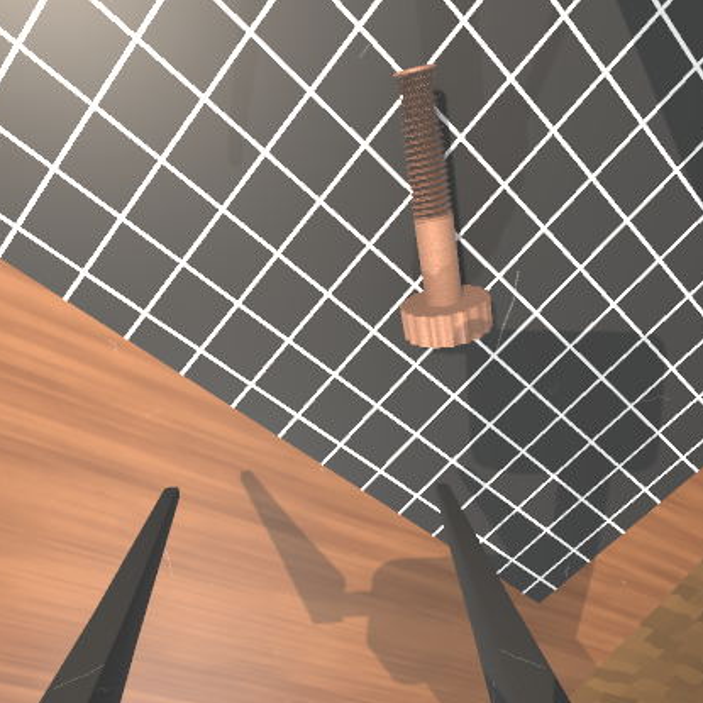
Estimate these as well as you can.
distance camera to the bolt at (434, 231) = 155 mm
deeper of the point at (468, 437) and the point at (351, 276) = the point at (468, 437)
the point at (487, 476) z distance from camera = 217 mm
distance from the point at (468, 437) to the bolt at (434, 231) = 92 mm
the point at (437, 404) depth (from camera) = 200 mm
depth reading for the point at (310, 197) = 165 mm
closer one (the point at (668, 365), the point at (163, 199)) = the point at (163, 199)
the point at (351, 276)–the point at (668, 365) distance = 135 mm
